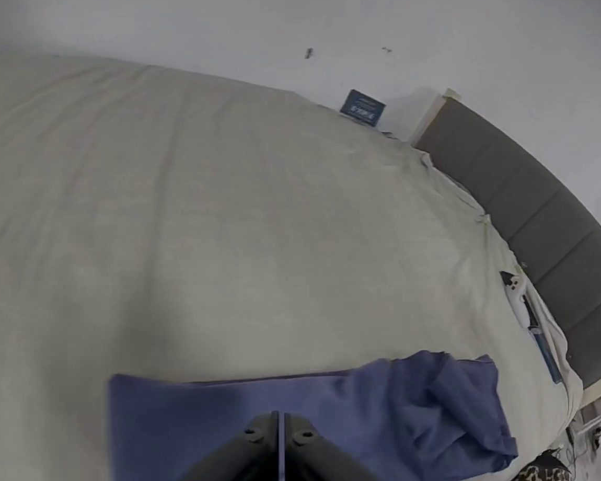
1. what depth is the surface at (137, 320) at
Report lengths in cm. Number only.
21.1
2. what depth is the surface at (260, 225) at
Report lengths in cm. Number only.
36.9
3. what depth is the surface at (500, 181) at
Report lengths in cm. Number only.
83.7
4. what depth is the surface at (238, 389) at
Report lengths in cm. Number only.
20.1
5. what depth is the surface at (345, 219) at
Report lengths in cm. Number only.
47.8
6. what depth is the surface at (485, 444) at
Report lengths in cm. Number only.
21.3
